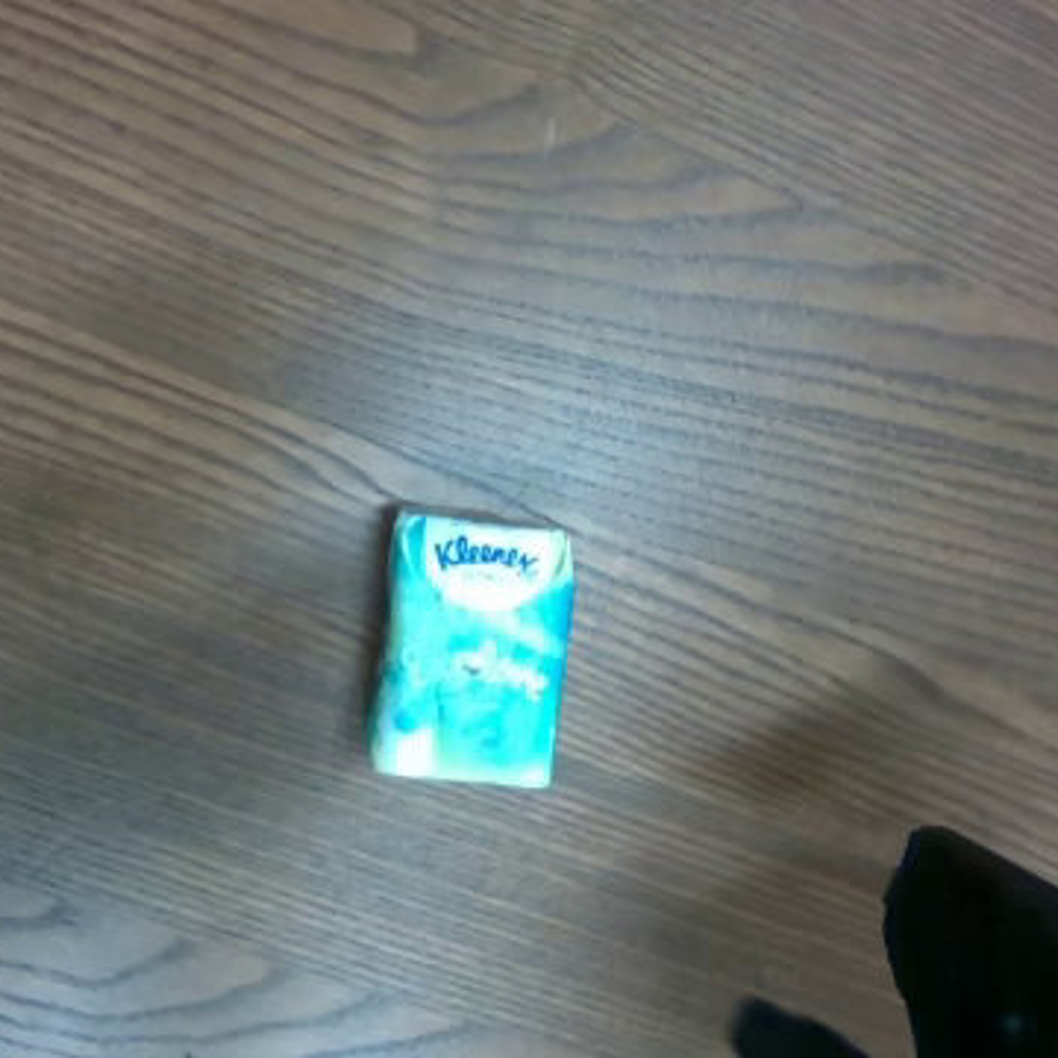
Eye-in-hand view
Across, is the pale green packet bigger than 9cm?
nope
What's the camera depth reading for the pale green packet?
26.8cm
